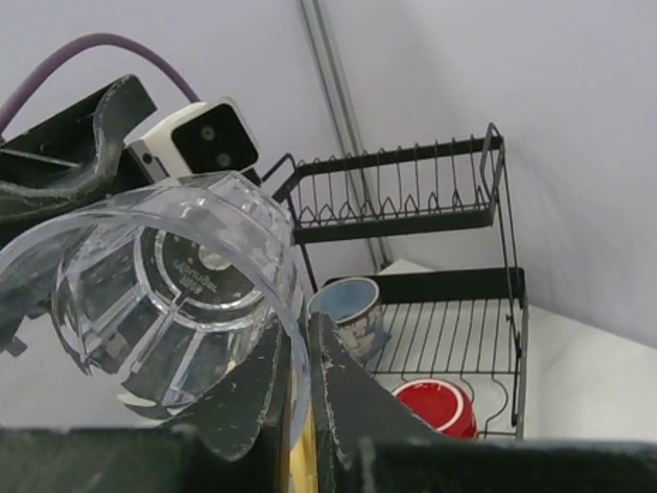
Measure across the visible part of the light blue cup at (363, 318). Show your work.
Physical size ≈ 10.3 cm
Edge pixels: (330, 284), (386, 342)
Size in pixels = √((386 − 330)² + (342 − 284)²) = 81 px
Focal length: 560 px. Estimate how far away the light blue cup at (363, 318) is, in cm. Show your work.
Distance = focal length × physical size / size in pixels = 560 × 10.3 / 81 = 71.2 cm
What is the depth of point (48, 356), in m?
0.149
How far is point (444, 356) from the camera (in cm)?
68.9
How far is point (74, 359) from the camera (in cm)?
15.4
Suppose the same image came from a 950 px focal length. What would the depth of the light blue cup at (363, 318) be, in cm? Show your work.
Distance = focal length × physical size / size in pixels = 950 × 10.3 / 81 = 120.8 cm
